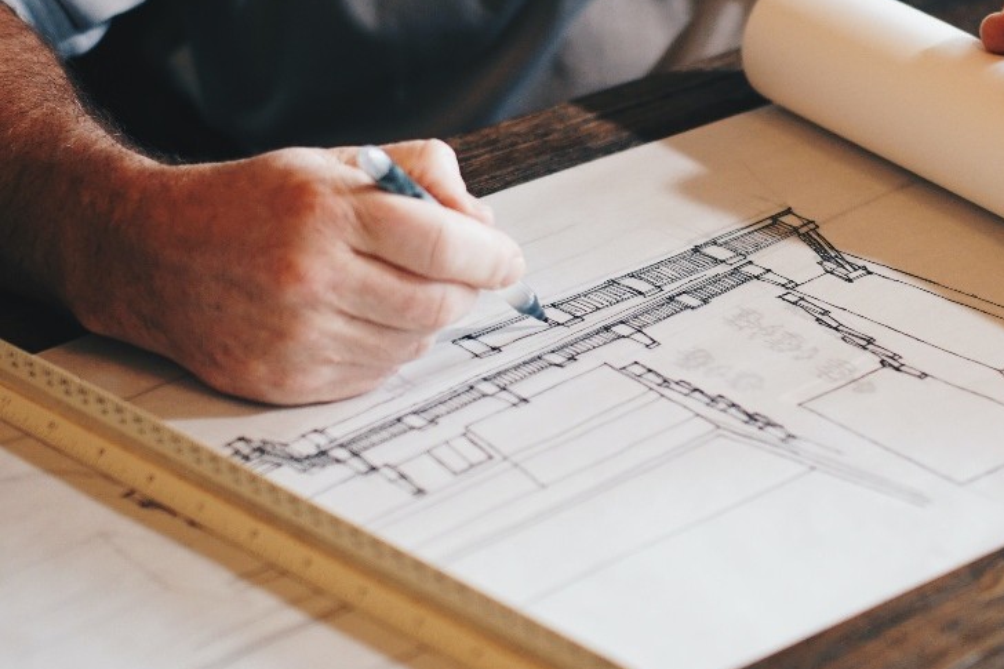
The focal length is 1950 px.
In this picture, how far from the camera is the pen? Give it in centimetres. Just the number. 73.4
